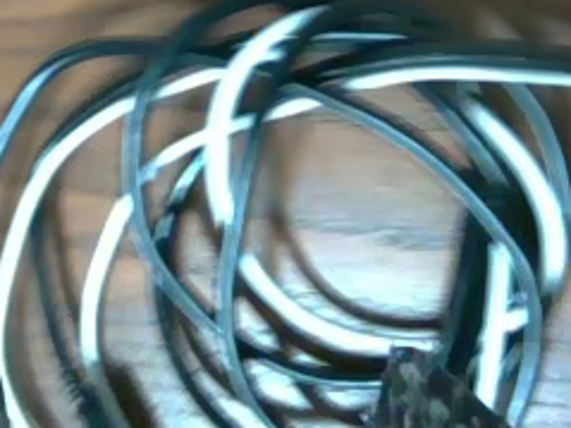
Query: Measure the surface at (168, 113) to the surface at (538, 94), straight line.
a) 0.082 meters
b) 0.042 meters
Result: a)
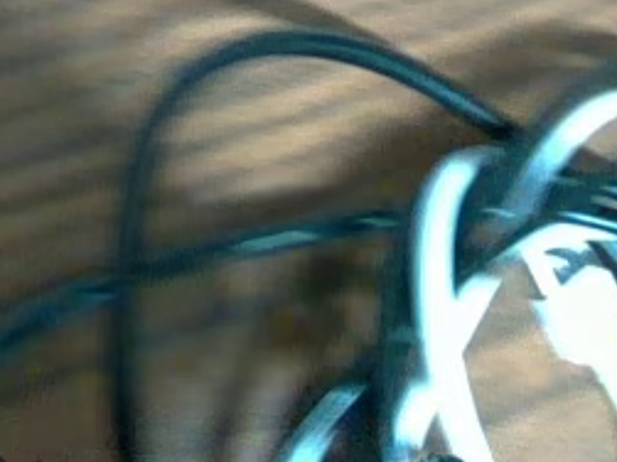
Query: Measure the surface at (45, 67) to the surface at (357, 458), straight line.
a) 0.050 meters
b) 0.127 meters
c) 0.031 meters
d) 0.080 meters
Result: d)
